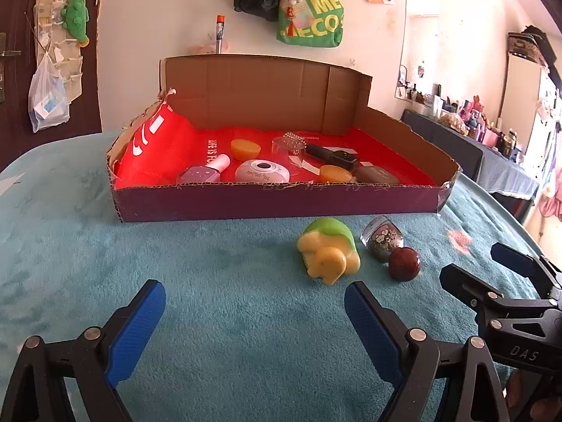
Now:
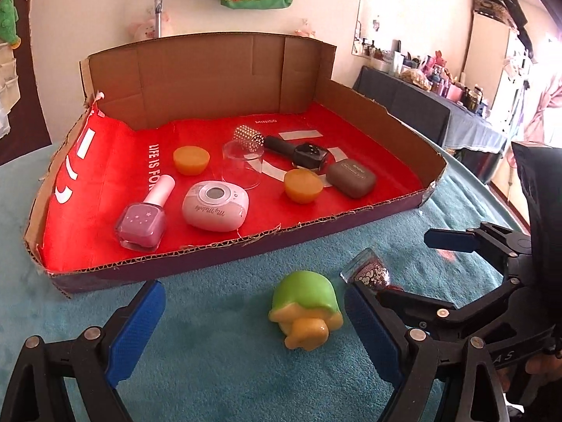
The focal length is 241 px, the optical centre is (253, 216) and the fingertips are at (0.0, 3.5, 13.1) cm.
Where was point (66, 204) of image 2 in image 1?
[137, 157]
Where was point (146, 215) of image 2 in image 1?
[205, 173]
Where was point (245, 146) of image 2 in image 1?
[290, 147]
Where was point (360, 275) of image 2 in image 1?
[376, 233]
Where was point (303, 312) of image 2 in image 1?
[326, 241]
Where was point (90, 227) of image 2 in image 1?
[154, 176]
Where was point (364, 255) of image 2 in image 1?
[381, 219]
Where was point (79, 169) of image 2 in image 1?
[149, 139]
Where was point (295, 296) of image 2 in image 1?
[320, 227]
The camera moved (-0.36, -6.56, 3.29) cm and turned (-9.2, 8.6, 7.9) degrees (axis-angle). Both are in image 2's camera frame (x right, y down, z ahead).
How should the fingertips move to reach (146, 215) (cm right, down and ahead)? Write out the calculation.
In image 1: (205, 173)
Lens distortion: small
With the camera's turn undone = (205, 173) rotated by (9.2, -8.6, -7.9) degrees = (154, 139)
Parallax in y = 139 - 215 = -76 px
Pixels from centre = 139 - 216 = -77 px
Depth = (focal length * move down - pixels from centre * move ahead) / parallax = (241 * (-6.56) - (-77) * 3.29) / (-76) = (-1580.96 - (-253.33)) / (-76) = -1327.63 / (-76) = 17.5 cm
Right of the camera: about -8.3 cm
Down from the camera: about -0.1 cm
Offset = (right, down, depth) - fingertips = (-8.3, -0.1, 17.5) - (0.0, 3.5, 13.1) = (-8.3, -3.6, 4.4) cm
If I closed now, would that point be between the fingertips? no
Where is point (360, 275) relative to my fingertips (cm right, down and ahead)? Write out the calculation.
In image 1: (376, 233)
Lens distortion: significant, but it mostly cancels in the depth
With the camera's turn undone = (376, 233) rotated by (9.2, -8.6, -7.9) degrees = (333, 181)
Parallax in y = 181 - 275 = -94 px
Pixels from centre = 181 - 216 = -35 px
Depth = (focal length * move down - pixels from centre * move ahead) / parallax = (241 * (-6.56) - (-35) * 3.29) / (-94) = (-1580.96 - (-115.15)) / (-94) = -1465.81 / (-94) = 15.6 cm
Right of the camera: about 7.5 cm
Down from the camera: about 4.1 cm
Offset = (right, down, depth) - fingertips = (7.5, 4.1, 15.6) - (0.0, 3.5, 13.1) = (7.5, 0.6, 2.5) cm
If I closed now, would that point be between the fingertips? no
